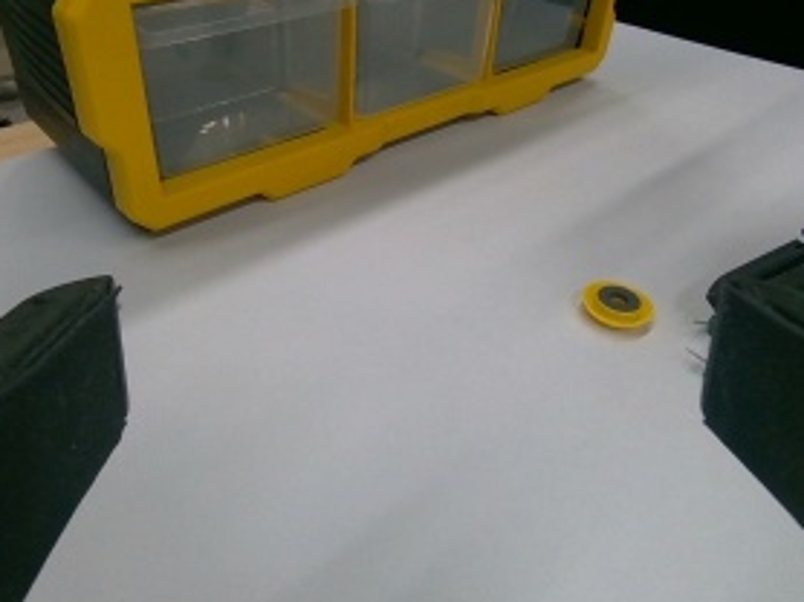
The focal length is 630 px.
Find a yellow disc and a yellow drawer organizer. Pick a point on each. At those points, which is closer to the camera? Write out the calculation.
Yellow disc: at (617, 305), depth ~ 26.5 cm
Yellow drawer organizer: at (238, 47), depth ~ 29.5 cm
Comparison: 26.5 < 29.5
Answer: yellow disc
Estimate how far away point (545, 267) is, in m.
0.295
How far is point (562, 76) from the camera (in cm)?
46.2
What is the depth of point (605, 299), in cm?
26.7
